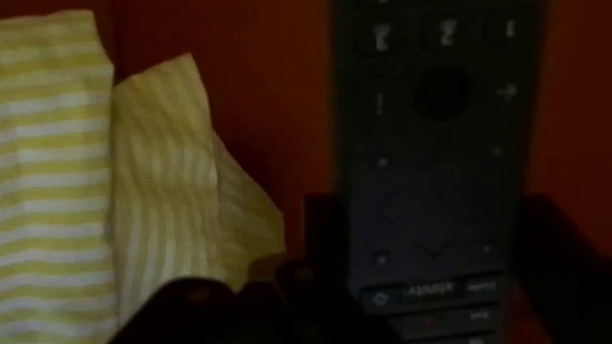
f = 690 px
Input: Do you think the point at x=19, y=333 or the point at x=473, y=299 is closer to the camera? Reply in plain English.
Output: Going with the point at x=473, y=299.
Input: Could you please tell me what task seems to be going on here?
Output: Reaching for or gripping a dark, button-covered device
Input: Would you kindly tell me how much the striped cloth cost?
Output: The photo can't show its price.
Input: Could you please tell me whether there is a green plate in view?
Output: No, there isn't.
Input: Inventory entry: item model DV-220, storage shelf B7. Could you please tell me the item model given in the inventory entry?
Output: DV-220
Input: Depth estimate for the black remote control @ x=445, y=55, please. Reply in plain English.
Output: The black remote control @ x=445, y=55 sits about 13 cm away.
